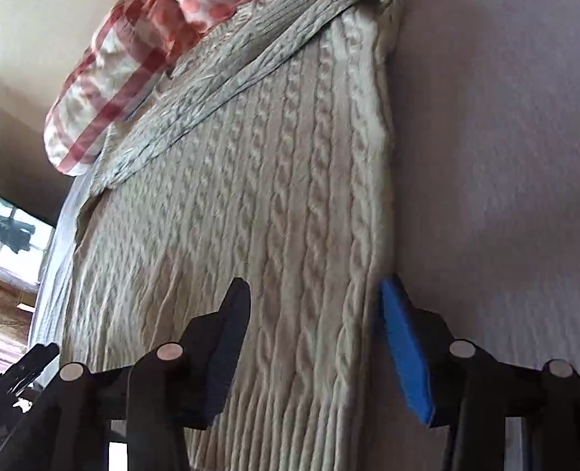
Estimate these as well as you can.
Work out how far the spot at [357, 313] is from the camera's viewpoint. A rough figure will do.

12 cm.

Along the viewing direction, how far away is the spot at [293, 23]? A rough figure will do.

22 cm.

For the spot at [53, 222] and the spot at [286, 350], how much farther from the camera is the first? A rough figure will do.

86 cm.

